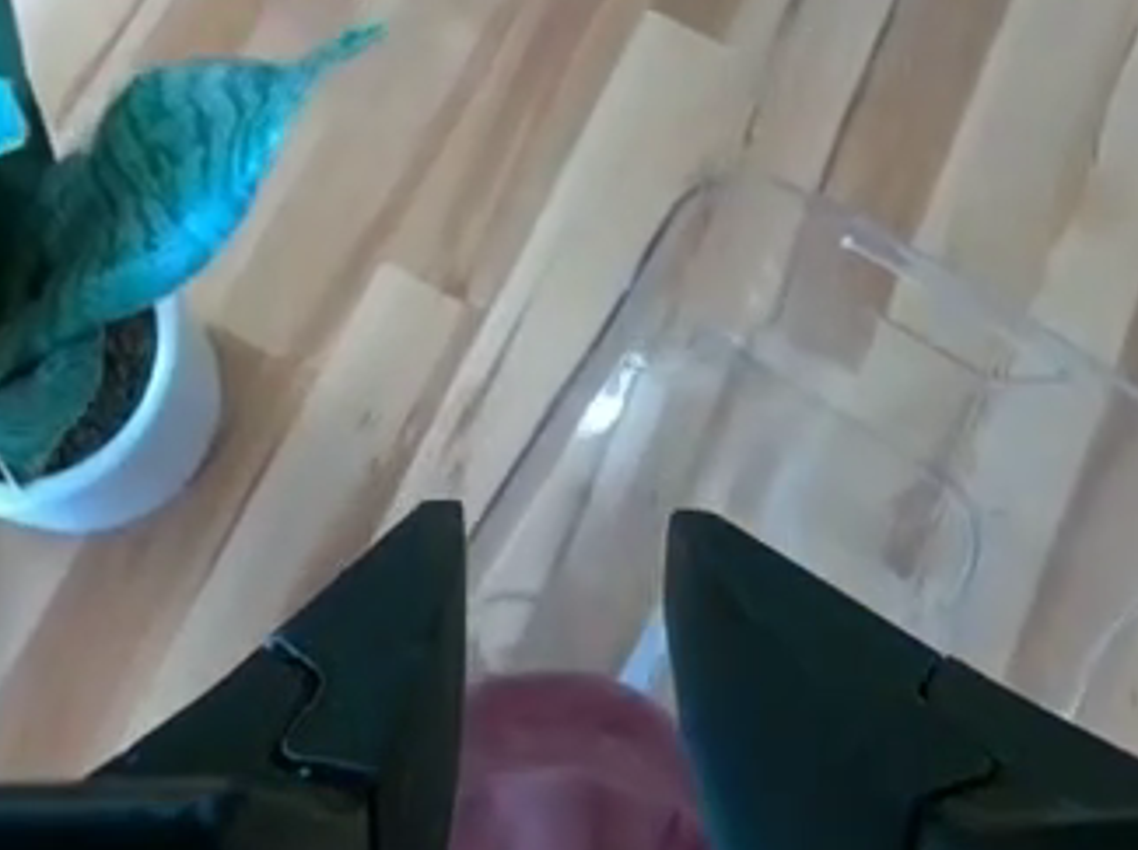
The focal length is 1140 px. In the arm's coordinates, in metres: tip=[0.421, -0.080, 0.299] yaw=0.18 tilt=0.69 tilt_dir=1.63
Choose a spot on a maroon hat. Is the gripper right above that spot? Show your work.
Maroon hat: at (572, 802)
Where the gripper would land: (430, 711)
Offset right in the picture: about 0.030 m
Offset up in the picture: about -0.026 m
Picture right, in the arm's axes = (cos(yaw), sin(yaw)) = (cos(0.18), sin(0.18)) = (0.984, 0.179)
Picture up, in the arm's axes = (-sin(yaw), cos(yaw)) = (-0.179, 0.984)
Move = offset right * picture right + offset up * picture up = 0.030 * (0.984, 0.179) + (-0.026) * (-0.179, 0.984) = (0.034, -0.020) m
New position = tip + move = (0.421, -0.080) + (0.034, -0.020) = (0.455, -0.100) m
Distance to move = sqrt(0.034^2 + (-0.020)^2) = 0.039 m
Lined up (within 0.02 m)? 0.039 >= 0.02, so no
